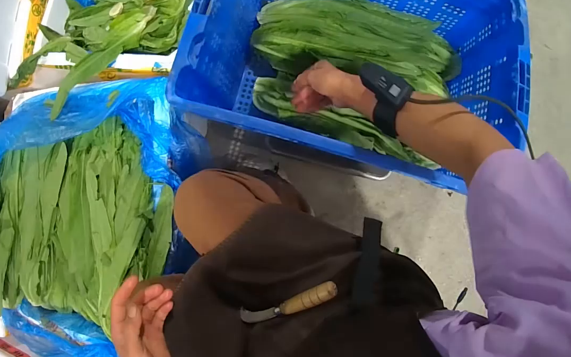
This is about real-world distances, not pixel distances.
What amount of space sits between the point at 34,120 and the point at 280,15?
58.2 cm

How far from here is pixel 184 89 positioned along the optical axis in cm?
48.3

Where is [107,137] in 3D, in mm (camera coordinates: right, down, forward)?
(-357, -80, 585)

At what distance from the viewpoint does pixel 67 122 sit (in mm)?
538

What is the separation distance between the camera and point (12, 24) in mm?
520

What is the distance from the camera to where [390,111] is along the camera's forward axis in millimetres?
402

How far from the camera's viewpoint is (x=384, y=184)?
0.88 metres

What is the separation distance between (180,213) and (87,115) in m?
0.33

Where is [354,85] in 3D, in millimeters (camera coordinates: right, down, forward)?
(100, -125, 436)

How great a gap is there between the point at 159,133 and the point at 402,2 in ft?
1.97

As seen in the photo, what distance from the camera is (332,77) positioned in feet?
1.51

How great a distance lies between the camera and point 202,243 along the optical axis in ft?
1.39

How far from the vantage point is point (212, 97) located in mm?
611

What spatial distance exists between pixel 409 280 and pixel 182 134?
1.508 ft

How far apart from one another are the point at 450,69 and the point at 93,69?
798mm

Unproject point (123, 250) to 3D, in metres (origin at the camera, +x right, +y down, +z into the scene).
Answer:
(-0.288, 0.138, 0.534)

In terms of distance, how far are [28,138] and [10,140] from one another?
0.05 meters

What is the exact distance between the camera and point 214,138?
865 millimetres
